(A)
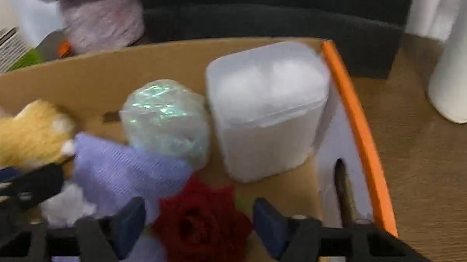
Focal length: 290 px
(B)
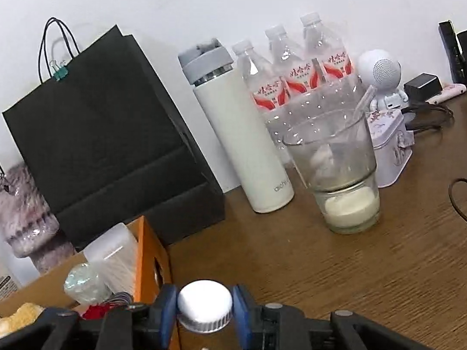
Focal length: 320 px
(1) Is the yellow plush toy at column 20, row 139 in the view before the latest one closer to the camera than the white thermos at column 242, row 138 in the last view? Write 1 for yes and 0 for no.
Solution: 1
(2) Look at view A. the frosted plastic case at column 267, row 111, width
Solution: 6.7cm.
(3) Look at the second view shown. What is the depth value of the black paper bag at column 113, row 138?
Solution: 44.4cm.
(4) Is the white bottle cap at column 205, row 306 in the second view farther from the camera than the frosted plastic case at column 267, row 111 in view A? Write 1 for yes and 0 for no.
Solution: 0
